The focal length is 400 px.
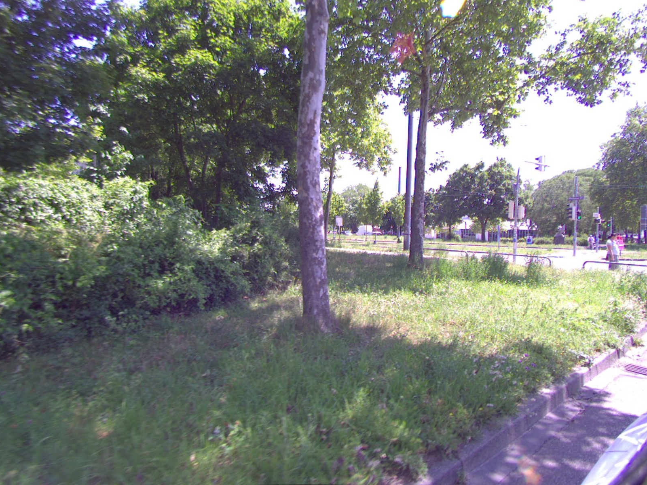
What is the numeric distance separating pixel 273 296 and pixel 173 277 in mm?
2257

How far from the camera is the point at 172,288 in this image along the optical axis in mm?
5629

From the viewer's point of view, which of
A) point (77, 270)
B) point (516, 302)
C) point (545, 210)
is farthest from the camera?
point (545, 210)

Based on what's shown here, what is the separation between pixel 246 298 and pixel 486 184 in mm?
55987

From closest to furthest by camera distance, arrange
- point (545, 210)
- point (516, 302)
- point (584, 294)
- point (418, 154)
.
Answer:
point (516, 302) < point (584, 294) < point (418, 154) < point (545, 210)

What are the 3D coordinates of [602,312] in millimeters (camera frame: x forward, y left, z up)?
(6170, -4168, -1001)

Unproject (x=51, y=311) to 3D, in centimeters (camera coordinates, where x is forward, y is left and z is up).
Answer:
(440, 304, -74)

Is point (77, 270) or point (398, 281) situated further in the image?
point (398, 281)

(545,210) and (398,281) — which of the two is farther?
(545,210)

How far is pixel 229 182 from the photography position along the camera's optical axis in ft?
47.2

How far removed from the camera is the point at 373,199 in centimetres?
4091

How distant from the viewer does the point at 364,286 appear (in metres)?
8.68

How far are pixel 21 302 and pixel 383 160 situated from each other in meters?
27.8

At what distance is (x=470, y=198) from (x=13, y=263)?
5997cm

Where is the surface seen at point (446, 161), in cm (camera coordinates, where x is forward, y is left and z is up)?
(1316, -400, 255)

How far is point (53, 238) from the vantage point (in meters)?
6.62

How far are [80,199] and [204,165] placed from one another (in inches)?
501

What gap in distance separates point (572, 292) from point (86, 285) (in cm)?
843

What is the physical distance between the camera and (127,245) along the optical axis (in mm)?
5682

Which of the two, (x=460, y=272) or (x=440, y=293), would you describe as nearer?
(x=440, y=293)

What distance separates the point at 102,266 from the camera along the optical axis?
5068mm

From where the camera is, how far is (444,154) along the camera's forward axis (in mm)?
12968

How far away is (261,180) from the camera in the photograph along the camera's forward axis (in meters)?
36.4
